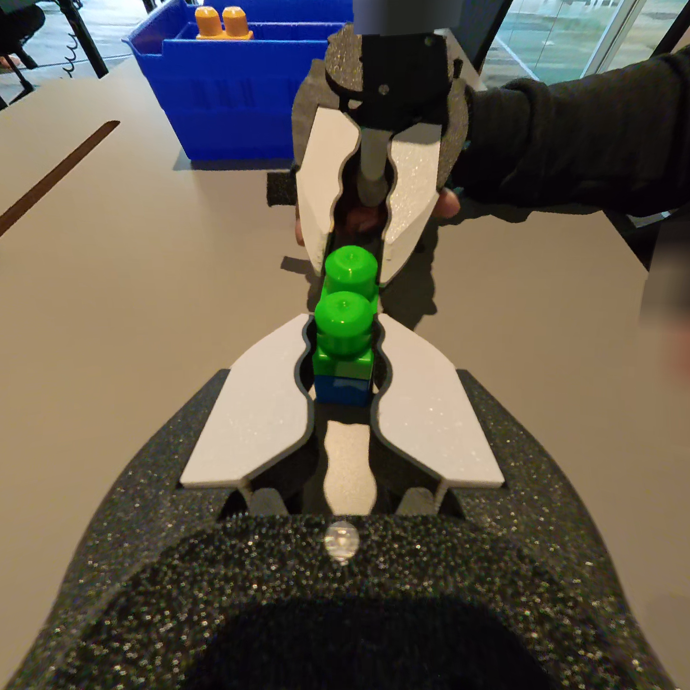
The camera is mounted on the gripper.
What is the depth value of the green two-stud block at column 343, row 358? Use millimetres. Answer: About 138 mm.
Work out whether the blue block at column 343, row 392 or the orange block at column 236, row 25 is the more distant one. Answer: The orange block.
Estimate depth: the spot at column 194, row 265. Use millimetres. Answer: About 250 mm.
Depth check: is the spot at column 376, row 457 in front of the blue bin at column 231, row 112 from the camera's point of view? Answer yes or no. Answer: Yes.
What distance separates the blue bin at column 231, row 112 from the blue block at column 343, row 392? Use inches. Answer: About 12.7 in.
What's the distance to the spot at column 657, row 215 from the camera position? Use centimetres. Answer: About 33.7 cm.
